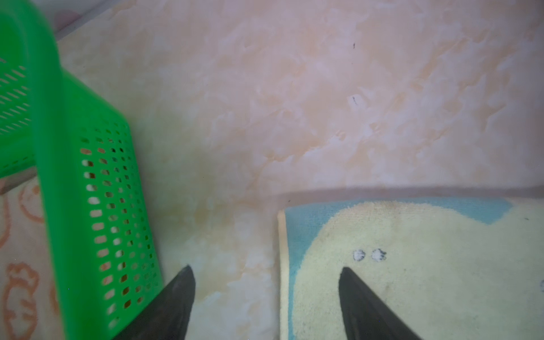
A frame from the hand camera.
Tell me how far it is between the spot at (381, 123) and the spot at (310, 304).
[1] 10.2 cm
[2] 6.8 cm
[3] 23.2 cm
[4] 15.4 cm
[4]
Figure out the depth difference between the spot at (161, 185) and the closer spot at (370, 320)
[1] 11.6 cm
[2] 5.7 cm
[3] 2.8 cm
[1]
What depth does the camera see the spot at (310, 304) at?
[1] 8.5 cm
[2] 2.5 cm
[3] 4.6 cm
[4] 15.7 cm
[4]
